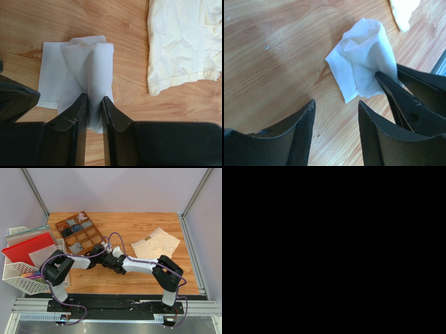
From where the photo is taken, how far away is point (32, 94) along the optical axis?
0.095 meters

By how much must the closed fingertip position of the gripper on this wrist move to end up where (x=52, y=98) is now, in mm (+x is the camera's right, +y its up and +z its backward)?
(-48, 0, -6)

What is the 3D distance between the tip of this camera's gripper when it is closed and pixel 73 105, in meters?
0.038

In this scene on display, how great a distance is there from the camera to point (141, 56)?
8.29 inches

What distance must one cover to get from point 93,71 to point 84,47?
26 mm

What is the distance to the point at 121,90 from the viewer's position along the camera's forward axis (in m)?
0.207

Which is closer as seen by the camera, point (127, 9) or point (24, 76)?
point (24, 76)

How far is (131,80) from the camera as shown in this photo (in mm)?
212

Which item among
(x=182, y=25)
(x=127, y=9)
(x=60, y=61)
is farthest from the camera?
(x=182, y=25)

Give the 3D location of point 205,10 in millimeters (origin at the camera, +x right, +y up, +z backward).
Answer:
(151, 118, -254)

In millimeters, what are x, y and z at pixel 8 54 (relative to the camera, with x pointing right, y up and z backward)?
(-91, 25, -122)

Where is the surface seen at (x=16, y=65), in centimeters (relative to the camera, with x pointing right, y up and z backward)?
(-8.7, 1.6, -12.8)

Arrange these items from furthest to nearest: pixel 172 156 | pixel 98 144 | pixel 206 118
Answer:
1. pixel 206 118
2. pixel 98 144
3. pixel 172 156

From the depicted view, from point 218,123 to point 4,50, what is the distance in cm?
51.6

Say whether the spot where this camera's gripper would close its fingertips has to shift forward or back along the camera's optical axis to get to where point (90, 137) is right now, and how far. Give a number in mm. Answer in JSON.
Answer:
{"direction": "forward", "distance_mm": 51}

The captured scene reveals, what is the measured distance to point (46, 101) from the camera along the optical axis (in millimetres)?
152

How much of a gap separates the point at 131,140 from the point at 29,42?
5.15 inches

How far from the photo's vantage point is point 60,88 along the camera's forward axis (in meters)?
0.156

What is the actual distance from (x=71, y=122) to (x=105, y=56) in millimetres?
68

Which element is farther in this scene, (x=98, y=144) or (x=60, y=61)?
(x=98, y=144)

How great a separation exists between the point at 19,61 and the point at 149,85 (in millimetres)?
172

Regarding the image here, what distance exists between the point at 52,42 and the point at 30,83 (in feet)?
0.149

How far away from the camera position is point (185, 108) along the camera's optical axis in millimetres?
314

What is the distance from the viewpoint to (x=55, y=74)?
15.1cm

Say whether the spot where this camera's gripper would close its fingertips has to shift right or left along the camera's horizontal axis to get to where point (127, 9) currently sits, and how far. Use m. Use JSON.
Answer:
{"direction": "right", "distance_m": 0.035}

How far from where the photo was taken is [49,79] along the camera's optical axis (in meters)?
0.148

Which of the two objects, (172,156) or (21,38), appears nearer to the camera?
(172,156)
